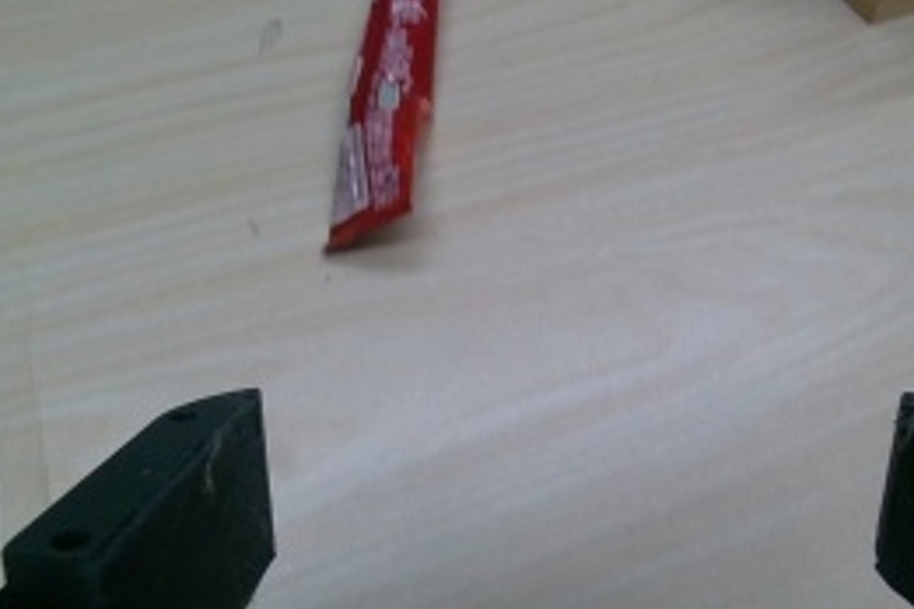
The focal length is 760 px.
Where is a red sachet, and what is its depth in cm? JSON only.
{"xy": [386, 120], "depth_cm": 19.7}
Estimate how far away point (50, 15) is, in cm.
24.2
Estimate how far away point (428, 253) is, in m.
0.188
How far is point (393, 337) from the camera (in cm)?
17.4
